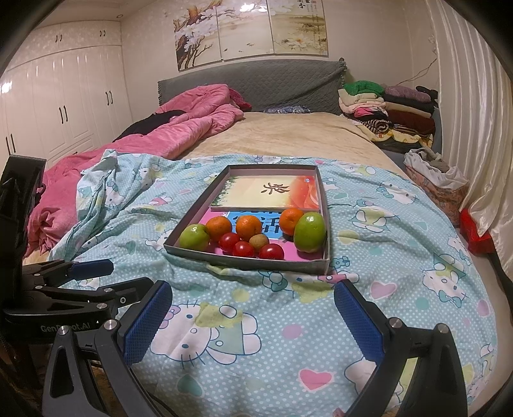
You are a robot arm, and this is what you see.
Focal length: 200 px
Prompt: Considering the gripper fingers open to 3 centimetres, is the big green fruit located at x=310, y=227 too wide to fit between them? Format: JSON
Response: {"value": true}

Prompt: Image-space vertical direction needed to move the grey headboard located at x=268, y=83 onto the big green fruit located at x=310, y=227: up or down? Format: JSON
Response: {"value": "down"}

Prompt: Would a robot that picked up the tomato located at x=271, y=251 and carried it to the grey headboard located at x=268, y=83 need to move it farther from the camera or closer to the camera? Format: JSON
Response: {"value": "farther"}

